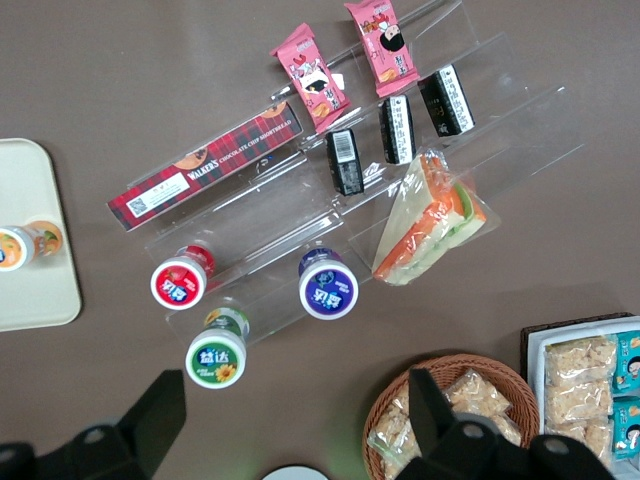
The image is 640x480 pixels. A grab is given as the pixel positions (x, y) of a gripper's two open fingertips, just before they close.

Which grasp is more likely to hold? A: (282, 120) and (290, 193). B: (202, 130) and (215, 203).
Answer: B

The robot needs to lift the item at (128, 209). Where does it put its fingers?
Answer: [[195, 143], [224, 190]]

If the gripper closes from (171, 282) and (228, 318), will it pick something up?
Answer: No

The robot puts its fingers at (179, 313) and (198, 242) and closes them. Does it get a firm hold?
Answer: Yes

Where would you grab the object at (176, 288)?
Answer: [[156, 255], [211, 298]]

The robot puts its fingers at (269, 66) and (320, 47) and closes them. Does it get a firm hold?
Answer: Yes

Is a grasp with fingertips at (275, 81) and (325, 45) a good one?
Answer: Yes

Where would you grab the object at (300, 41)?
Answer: [[280, 84], [325, 52]]

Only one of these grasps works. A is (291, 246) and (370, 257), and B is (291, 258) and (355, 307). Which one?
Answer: B

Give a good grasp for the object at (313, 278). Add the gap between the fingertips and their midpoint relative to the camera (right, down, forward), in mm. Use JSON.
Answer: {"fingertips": [[290, 296], [361, 269]], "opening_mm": 76, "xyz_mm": [2, 42, 383]}

